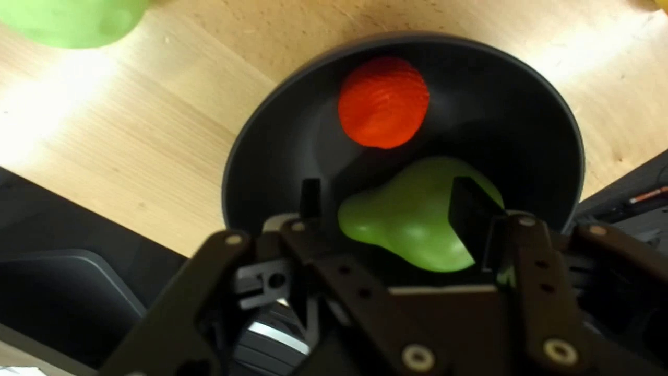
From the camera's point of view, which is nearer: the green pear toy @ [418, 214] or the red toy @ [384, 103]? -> The red toy.
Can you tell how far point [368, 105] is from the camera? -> Roughly 167 millimeters.
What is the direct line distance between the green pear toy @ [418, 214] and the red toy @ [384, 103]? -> Roughly 64 millimeters.
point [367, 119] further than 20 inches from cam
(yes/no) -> No.
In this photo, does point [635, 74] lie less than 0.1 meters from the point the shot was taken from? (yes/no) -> No.
